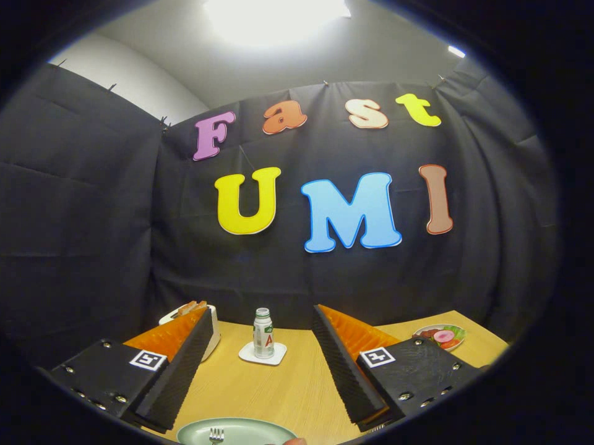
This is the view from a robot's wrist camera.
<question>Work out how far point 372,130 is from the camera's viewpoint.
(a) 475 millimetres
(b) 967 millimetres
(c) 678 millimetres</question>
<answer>c</answer>
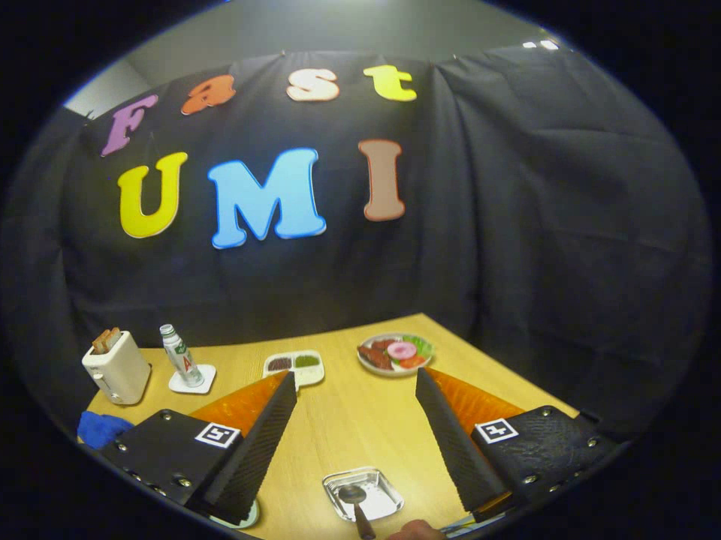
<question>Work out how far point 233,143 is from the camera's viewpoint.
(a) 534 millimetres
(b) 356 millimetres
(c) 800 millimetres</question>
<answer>a</answer>
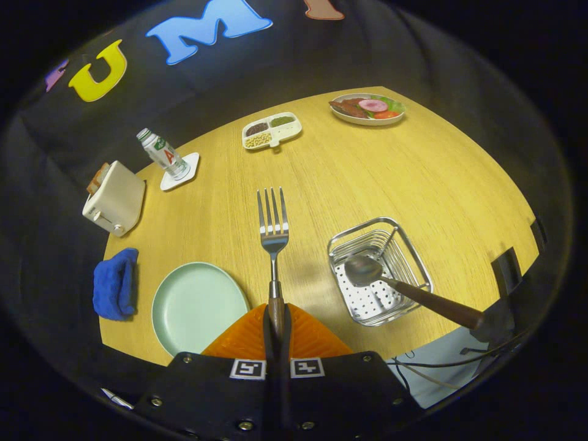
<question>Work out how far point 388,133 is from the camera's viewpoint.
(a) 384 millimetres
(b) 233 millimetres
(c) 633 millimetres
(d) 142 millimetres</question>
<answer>a</answer>
